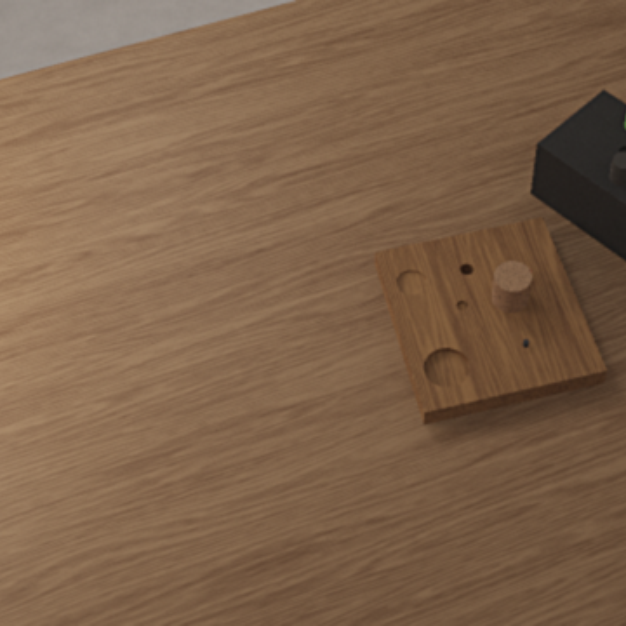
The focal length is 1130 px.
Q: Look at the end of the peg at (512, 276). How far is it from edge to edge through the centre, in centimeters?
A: 3.6
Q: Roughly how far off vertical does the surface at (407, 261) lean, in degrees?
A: 89
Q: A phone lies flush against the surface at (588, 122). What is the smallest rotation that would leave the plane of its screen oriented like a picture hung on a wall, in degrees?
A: 90
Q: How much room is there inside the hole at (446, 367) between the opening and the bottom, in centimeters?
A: 0.7
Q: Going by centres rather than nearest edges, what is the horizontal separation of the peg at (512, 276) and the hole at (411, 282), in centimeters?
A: 9.7
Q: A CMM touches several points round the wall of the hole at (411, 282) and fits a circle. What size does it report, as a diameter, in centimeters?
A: 3.0
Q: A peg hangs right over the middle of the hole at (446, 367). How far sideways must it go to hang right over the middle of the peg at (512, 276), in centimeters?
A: 10.1
